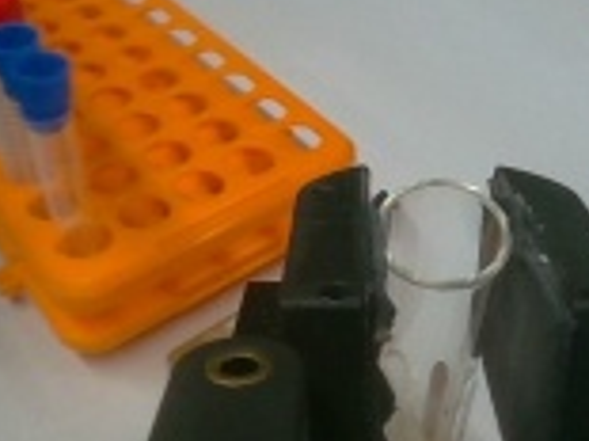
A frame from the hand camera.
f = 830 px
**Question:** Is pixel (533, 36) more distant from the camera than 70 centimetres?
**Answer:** No.

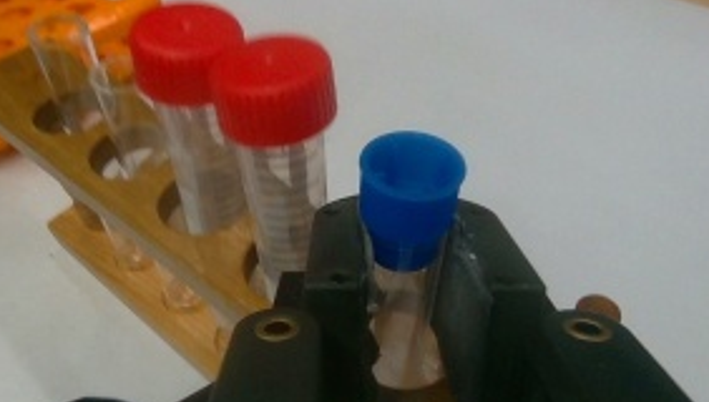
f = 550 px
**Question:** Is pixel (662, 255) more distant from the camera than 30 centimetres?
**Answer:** No.

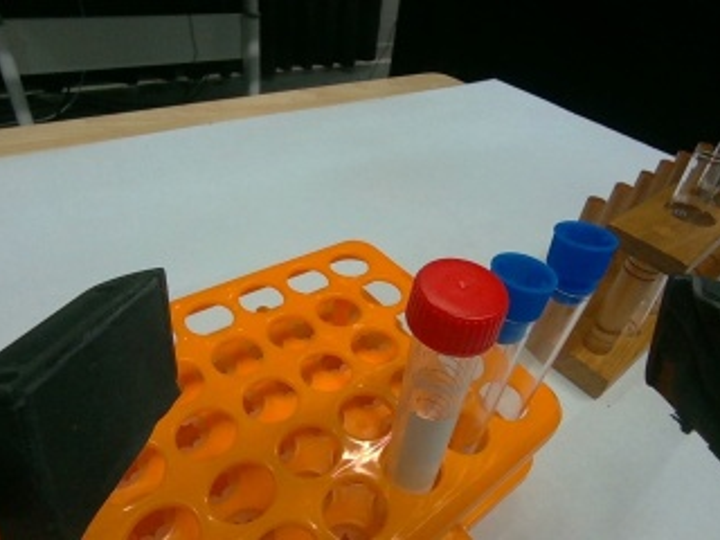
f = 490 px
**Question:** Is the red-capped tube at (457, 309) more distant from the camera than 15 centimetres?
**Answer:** No.

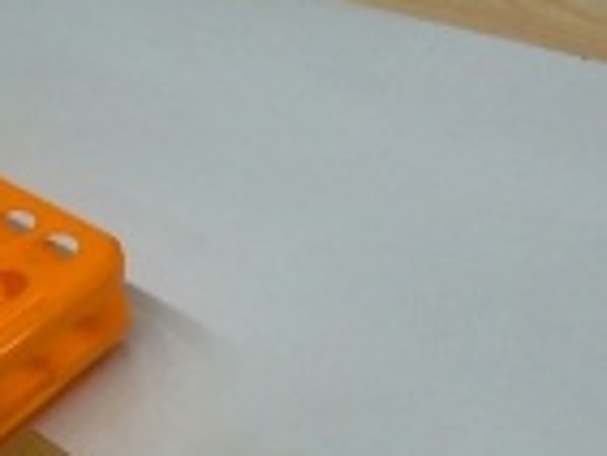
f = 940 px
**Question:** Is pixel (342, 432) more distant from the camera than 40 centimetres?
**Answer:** No.

